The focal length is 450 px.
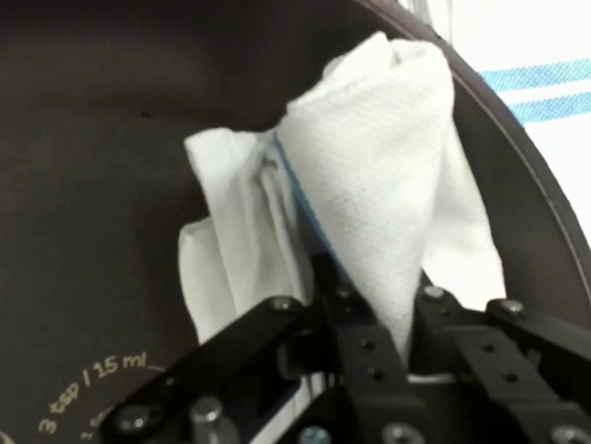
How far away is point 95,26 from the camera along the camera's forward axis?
0.14m

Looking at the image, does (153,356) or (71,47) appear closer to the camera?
(71,47)

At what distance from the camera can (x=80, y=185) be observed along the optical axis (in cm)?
15.5

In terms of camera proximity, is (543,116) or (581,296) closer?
(581,296)

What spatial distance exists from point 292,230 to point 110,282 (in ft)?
0.22

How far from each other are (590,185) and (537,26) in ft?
0.24

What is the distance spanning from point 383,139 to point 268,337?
6.4cm

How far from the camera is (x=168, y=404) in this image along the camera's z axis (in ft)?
0.28

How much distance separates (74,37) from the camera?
13.6 cm

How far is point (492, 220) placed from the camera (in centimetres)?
17.3

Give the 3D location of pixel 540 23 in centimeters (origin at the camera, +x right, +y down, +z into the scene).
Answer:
(10.6, -8.6, 20.1)

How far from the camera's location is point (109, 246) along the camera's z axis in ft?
0.52

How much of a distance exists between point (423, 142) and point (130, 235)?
104mm

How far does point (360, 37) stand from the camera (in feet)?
0.50

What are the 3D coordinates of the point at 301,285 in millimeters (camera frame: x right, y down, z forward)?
(2, 22, 154)

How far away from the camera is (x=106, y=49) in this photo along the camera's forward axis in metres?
0.14

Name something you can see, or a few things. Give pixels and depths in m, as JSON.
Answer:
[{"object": "white dish cloth", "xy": [370, 155], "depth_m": 0.129}]
